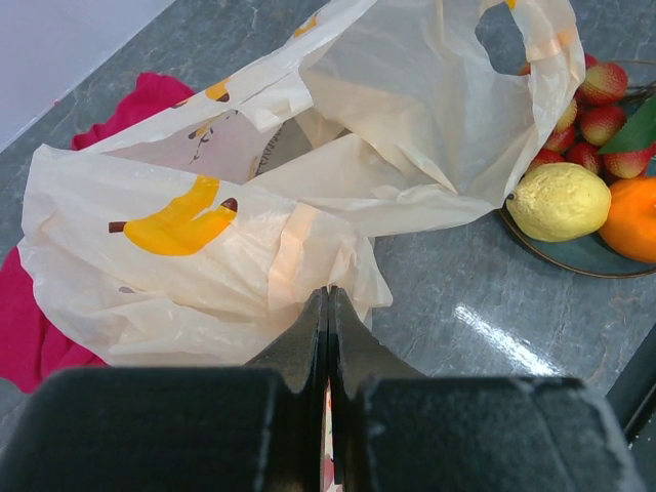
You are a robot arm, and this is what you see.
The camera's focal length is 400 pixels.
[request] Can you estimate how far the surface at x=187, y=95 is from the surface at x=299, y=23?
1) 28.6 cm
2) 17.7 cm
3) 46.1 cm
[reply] 2
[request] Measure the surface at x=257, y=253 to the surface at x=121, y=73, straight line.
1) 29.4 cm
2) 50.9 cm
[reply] 2
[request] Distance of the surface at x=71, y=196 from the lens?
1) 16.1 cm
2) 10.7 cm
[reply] 1
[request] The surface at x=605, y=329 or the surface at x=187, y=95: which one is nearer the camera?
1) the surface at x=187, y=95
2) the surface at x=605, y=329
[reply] 2
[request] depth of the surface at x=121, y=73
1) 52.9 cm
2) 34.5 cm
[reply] 1
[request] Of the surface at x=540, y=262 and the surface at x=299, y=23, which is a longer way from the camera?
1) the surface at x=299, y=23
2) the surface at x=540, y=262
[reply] 1
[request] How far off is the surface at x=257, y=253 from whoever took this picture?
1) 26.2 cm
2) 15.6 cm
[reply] 2
